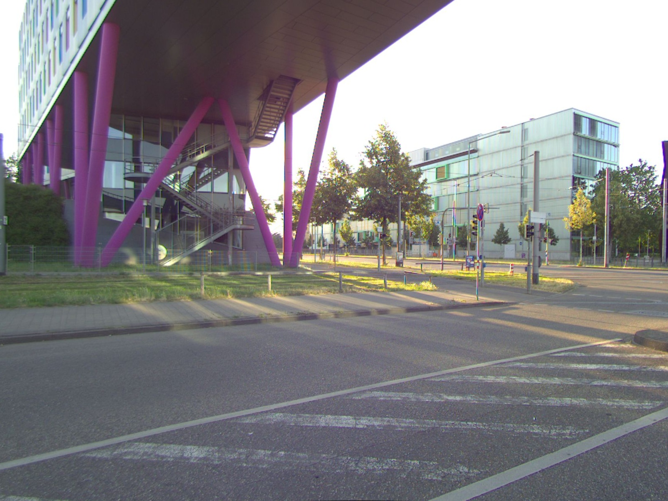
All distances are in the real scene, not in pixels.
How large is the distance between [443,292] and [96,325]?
11.0 m

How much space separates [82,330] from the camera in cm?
800

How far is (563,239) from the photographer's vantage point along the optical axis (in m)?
71.7

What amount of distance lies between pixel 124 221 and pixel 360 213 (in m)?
20.2

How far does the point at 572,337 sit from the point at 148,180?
2773cm

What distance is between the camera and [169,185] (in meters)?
31.5

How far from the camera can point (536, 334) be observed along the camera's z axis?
774 centimetres

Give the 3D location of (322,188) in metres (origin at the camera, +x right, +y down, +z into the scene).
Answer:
(-1.26, -6.99, 48.64)

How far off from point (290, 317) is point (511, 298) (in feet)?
28.4

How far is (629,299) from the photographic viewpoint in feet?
44.6

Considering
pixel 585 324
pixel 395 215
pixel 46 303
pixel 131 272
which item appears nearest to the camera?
pixel 585 324

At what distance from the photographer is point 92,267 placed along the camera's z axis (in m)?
23.3

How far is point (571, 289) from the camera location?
17058 millimetres

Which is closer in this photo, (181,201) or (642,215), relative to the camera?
(181,201)

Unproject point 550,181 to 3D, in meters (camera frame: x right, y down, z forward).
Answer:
(40.39, -12.29, 74.34)

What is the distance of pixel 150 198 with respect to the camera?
30632 mm

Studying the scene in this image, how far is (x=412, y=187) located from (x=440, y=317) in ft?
96.1

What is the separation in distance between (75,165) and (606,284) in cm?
3076

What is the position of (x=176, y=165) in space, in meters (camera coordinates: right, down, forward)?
(-11.52, -5.97, 31.23)

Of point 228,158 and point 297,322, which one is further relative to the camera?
point 228,158

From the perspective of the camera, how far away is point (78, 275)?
20255 millimetres

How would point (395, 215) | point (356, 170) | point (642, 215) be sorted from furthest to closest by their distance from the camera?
point (642, 215) > point (356, 170) > point (395, 215)

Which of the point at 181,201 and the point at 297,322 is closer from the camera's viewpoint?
the point at 297,322
